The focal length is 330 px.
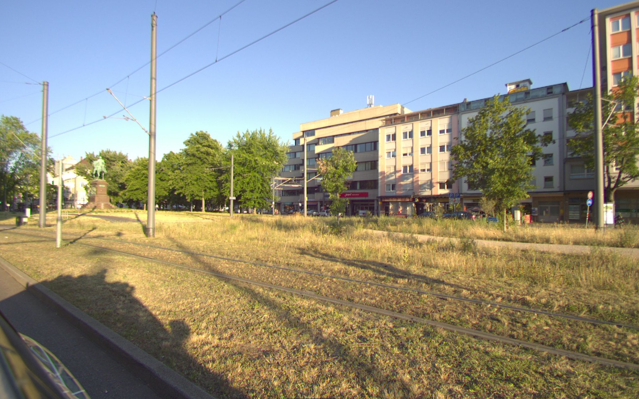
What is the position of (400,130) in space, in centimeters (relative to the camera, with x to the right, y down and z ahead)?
(1508, -1159, 5859)

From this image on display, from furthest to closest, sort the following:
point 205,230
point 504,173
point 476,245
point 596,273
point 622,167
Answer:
point 622,167 > point 205,230 > point 504,173 > point 476,245 > point 596,273

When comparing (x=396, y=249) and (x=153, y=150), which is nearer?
(x=396, y=249)

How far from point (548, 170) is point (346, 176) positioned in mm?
39726

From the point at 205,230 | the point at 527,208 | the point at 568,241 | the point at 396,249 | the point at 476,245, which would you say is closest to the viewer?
the point at 396,249

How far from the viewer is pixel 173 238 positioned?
56.3ft

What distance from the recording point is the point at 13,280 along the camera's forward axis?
6.82 m

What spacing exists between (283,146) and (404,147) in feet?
73.9

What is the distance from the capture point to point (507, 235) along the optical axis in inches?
623

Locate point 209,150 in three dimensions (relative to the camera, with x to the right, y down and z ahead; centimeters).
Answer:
(-2063, -918, 6508)

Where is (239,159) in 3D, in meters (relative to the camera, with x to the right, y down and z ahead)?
(-13.91, -7.00, 61.49)

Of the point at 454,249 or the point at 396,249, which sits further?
the point at 454,249

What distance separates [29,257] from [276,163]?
54.1 m

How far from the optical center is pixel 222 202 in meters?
71.1

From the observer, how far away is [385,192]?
198 feet

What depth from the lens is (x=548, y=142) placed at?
44409 mm

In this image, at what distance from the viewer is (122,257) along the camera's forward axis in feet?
35.5

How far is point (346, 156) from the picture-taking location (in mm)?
18176

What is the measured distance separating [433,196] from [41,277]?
53697 mm

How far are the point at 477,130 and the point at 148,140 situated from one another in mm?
34278

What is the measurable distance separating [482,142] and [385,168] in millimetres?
22203

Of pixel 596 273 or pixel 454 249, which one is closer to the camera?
pixel 596 273

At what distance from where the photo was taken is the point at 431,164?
54899 millimetres
